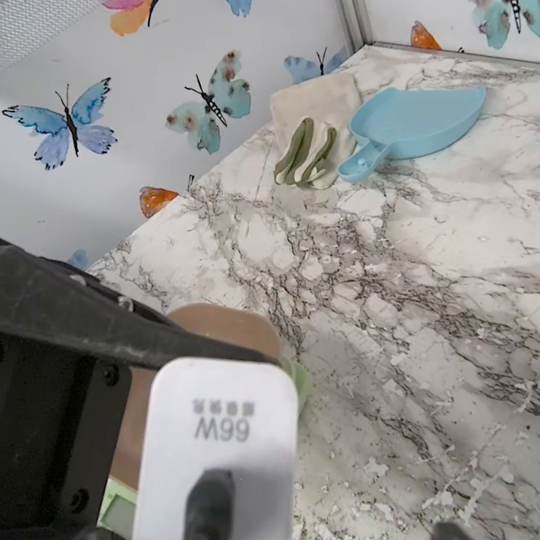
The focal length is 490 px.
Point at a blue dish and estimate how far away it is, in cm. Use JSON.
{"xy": [415, 123], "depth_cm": 56.0}
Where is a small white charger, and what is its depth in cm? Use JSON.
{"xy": [220, 423], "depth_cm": 8.9}
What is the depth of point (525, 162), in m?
0.465
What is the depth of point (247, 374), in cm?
9.1
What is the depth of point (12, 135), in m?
0.628
